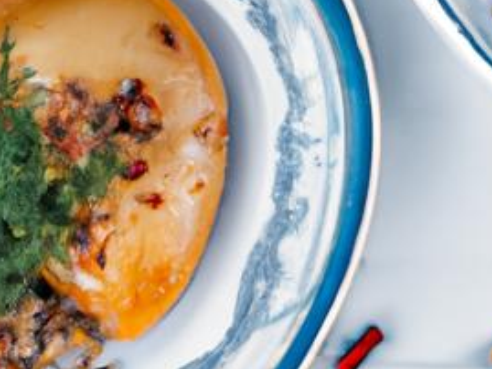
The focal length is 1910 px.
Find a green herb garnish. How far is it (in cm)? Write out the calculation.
Position in the image: (0, 189)
Edges: (4, 39), (11, 309)
Apparent span = √((11 - 4)² + (309 - 39)²) = 270 px
Real span ≈ 6.7 cm
Distance from the camera = focal length · real span / apparent span = 1910 · 6.7 / 270 = 47.4 cm
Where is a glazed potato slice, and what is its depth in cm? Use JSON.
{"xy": [99, 59], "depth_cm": 47.6}
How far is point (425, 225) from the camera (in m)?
0.502
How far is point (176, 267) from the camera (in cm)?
48.3
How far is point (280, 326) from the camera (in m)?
0.488
